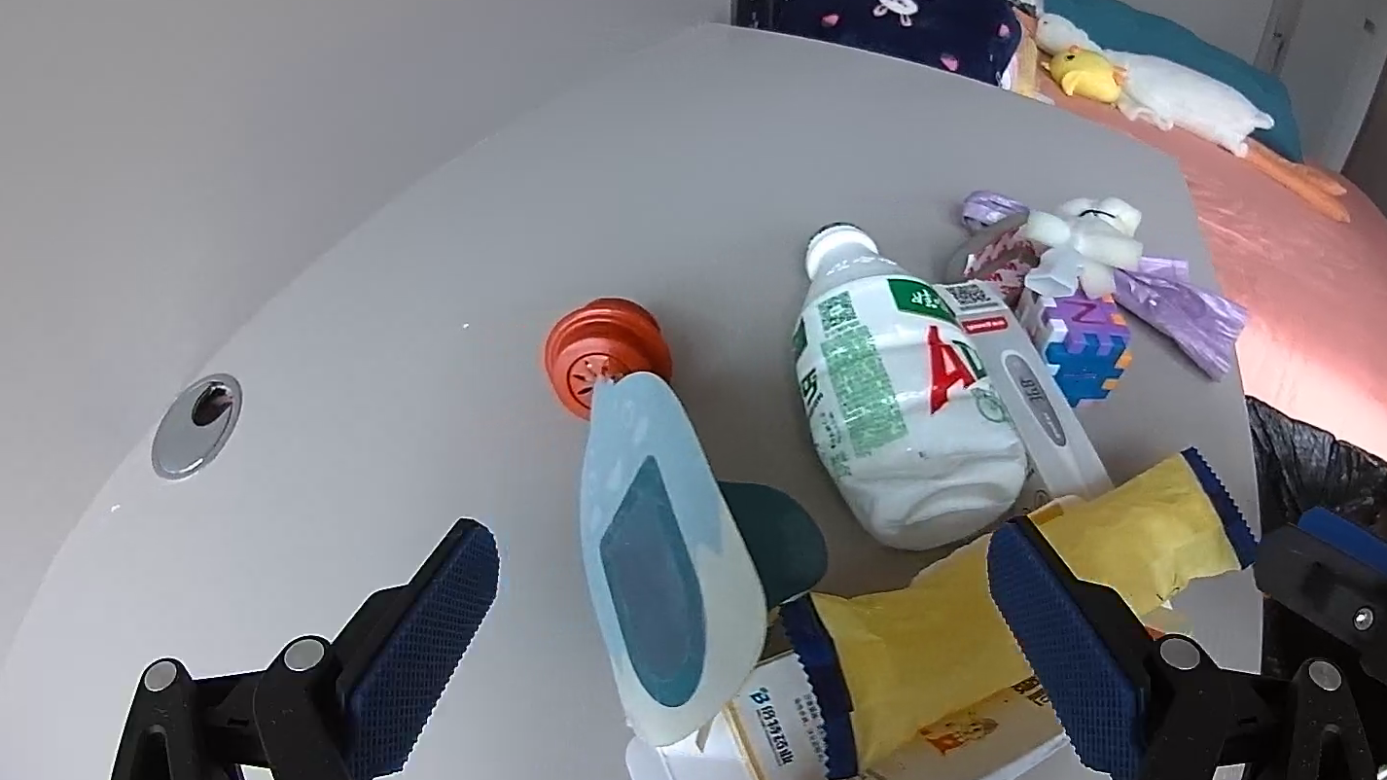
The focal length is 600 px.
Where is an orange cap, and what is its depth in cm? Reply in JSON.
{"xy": [603, 361], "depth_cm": 19.2}
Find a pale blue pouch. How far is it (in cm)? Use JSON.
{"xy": [652, 560], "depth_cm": 14.1}
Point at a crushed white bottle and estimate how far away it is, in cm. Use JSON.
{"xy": [890, 395], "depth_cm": 18.7}
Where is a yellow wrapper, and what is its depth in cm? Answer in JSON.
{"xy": [948, 643], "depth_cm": 12.5}
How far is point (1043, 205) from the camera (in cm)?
33.7
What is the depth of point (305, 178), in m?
0.251
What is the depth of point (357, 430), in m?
0.210
